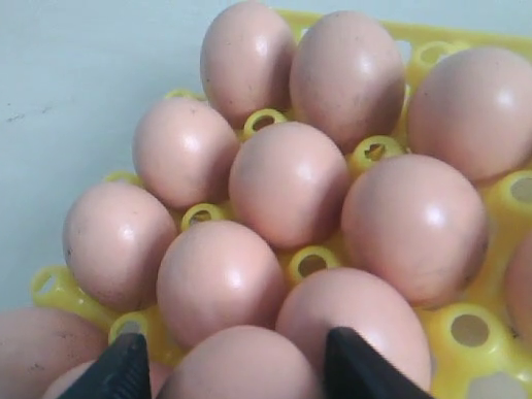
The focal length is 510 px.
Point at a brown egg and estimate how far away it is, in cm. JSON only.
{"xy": [348, 67], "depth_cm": 16.9}
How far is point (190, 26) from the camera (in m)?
0.311
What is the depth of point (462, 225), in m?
0.135
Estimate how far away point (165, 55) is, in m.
0.306
